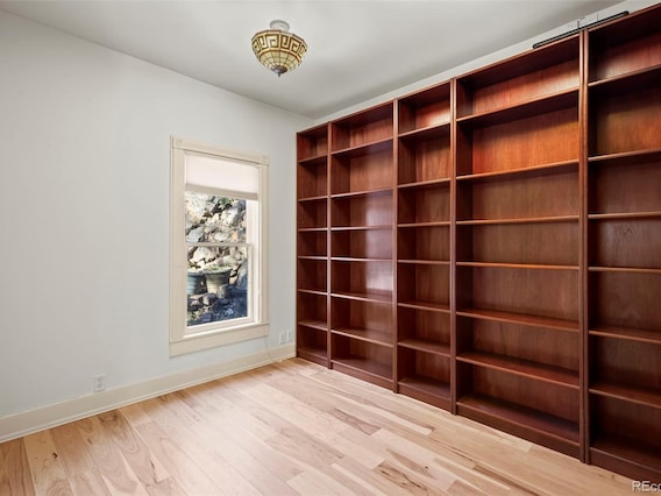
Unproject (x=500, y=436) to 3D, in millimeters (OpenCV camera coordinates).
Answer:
(1151, 1266, 2292)

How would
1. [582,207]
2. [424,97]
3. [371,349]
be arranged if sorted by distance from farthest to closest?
[371,349] → [424,97] → [582,207]

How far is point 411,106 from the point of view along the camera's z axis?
309cm

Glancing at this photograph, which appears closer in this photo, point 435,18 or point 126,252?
point 435,18

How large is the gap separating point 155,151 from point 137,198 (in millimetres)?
426

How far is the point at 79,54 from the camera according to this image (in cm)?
253

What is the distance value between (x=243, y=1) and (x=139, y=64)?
3.98ft

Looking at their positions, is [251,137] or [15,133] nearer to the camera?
[15,133]

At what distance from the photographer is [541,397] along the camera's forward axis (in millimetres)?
2431

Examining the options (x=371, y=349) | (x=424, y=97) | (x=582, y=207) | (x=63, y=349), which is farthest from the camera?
(x=371, y=349)

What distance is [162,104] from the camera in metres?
2.95

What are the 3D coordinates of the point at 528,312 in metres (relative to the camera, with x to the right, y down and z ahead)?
(1.45, 0.47, 2.49)

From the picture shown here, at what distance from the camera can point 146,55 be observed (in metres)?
2.76

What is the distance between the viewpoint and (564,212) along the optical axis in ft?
7.67

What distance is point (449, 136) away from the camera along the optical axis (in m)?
2.91

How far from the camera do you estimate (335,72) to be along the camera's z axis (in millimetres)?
3033

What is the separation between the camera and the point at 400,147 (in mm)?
3005

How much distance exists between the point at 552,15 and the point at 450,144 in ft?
3.27

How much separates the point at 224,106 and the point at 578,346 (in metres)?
3.51

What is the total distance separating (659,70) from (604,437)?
7.01 ft

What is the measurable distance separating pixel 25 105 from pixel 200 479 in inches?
104

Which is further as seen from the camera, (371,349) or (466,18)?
(371,349)

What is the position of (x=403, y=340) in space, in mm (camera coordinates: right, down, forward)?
(642, 813, 3003)
